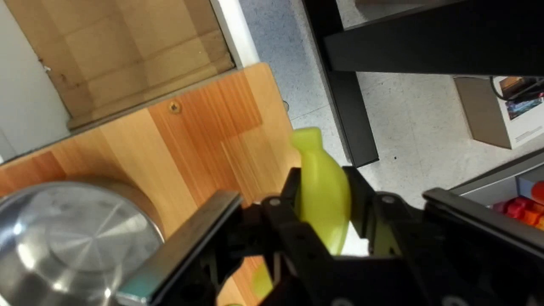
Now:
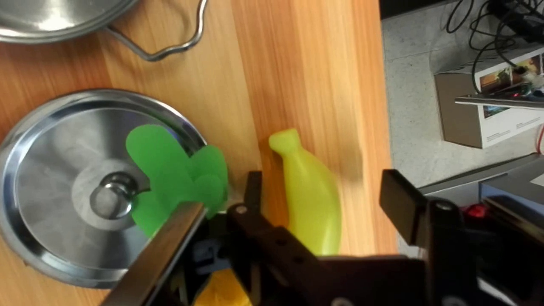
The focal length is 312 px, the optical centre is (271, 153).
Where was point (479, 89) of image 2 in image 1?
[500, 93]
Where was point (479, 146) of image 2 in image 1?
[508, 146]
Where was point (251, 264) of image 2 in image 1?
on the gripper
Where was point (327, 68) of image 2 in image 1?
hidden
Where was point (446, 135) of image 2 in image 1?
[474, 135]
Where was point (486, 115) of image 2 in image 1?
[511, 117]
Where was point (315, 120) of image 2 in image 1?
hidden
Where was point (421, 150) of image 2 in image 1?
[449, 153]
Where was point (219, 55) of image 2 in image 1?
hidden
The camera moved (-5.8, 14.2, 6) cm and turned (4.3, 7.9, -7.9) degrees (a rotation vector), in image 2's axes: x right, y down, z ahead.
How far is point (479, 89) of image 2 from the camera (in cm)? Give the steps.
Match in image 1: (500, 93)
Lens distortion: small
Corrected for the turn = (500, 93) rotated by (-4.3, -7.9, 7.9) degrees = (442, 147)
Shift in y = 147 − 89 = 58 px
Pixels from centre = 147 − 153 = -6 px
Depth = (focal length × move down − pixels from centre × move ahead) ÷ shift = (312 × 14.2 − (-6) × 6) ÷ 58 = (4430.4 − (-36)) ÷ 58 = 4466.4 ÷ 58 = 77.0 cm
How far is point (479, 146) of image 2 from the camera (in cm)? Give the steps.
Match in image 1: (508, 146)
Lens distortion: small
Corrected for the turn = (508, 146) rotated by (-4.3, -7.9, 7.9) degrees = (445, 196)
Shift in y = 196 − 146 = 50 px
Pixels from centre = 196 − 153 = 43 px
Depth = (focal length × move down − pixels from centre × move ahead) ÷ shift = (312 × 14.2 − 43 × 6) ÷ 50 = (4430.4 − 258) ÷ 50 = 4172.4 ÷ 50 = 83.4 cm
